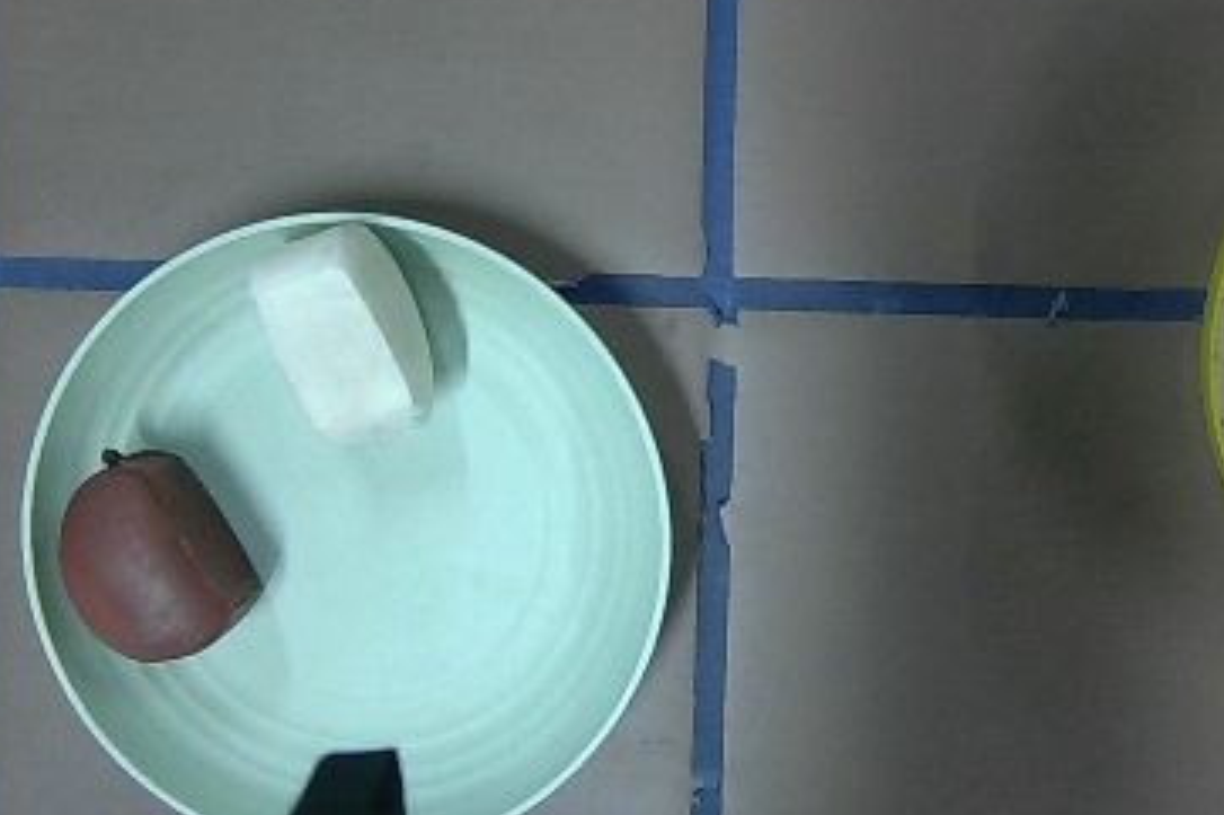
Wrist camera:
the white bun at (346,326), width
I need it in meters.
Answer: Probably around 0.045 m.
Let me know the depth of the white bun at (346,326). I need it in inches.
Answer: Around 18.4 in.
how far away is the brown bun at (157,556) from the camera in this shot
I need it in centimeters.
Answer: It's 47.0 cm away.
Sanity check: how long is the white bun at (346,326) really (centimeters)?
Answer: About 6.4 cm, I think.
